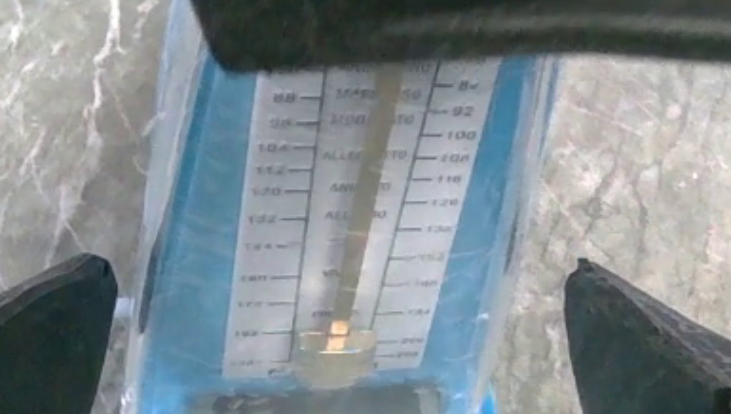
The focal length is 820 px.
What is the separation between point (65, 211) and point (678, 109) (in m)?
0.240

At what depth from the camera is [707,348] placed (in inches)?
3.93

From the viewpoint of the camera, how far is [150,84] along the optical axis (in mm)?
300

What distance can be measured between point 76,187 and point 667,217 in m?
0.211

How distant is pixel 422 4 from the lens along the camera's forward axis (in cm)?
5.8

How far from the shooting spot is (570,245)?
0.292 metres

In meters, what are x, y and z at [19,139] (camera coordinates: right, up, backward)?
(-0.118, 0.023, -0.279)

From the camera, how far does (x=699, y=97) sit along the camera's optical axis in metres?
0.339

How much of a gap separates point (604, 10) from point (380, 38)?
0.63 inches

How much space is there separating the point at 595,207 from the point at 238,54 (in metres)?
0.259

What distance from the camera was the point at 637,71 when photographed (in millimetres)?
342

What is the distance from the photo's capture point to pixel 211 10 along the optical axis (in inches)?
2.34

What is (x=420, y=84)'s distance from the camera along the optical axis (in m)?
0.110

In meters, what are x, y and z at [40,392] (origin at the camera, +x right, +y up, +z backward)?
(-0.046, -0.026, -0.117)

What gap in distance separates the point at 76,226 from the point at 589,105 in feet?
0.654

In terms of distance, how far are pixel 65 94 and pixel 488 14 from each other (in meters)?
0.262

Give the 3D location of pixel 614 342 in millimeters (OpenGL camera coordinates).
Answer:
(36, -20, -120)

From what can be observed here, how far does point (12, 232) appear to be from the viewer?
0.858ft
